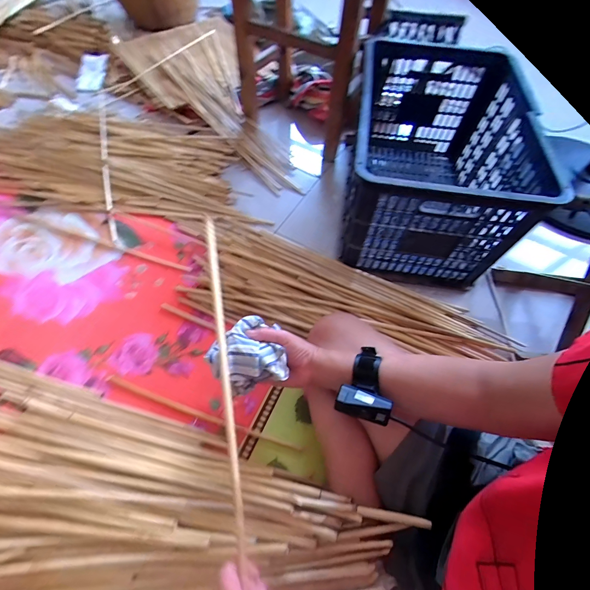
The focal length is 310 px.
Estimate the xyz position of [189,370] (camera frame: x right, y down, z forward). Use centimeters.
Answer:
(-20.4, 14.5, 60.4)

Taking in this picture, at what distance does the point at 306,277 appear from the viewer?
2.191ft

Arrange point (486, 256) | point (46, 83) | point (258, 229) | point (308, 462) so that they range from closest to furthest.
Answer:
point (308, 462), point (486, 256), point (258, 229), point (46, 83)

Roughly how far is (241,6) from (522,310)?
1.090 m

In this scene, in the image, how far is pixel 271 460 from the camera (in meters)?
0.530

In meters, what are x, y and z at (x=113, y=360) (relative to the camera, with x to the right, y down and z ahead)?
(-0.353, 0.128, 0.610)

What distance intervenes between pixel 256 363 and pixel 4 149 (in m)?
1.018

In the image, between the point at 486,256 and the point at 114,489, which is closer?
the point at 114,489

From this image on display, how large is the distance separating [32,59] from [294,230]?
1.235 meters

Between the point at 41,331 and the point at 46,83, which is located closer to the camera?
the point at 41,331

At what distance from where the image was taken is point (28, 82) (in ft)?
3.616

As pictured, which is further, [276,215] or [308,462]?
[276,215]

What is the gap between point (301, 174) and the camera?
857mm

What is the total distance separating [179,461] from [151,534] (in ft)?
0.304

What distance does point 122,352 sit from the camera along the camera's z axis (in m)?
0.619

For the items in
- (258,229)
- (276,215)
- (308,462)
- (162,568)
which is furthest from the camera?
(276,215)

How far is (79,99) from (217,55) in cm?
49.7

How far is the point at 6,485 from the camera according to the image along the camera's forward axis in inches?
18.63

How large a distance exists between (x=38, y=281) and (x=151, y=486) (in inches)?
21.11

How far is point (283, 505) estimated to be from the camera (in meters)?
0.420

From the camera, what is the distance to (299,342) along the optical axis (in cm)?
46.1

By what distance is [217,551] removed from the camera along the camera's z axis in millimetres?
417

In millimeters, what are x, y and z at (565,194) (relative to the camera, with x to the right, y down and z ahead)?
(401, -149, 447)
